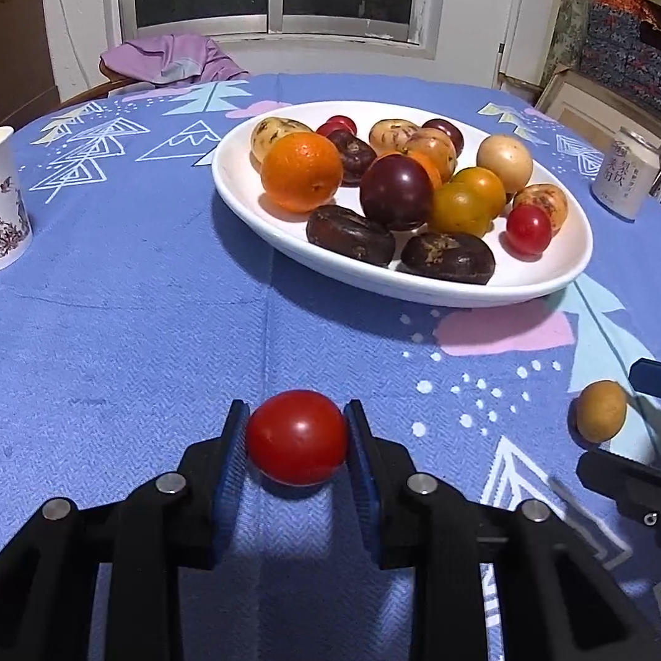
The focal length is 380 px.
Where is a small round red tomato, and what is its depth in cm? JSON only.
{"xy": [296, 437], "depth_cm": 10.2}
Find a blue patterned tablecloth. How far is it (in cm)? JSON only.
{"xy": [84, 344], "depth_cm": 16.3}
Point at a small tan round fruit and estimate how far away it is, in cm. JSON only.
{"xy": [601, 411], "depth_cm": 12.2}
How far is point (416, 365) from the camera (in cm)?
16.2
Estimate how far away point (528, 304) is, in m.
0.190
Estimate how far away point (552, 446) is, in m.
0.133
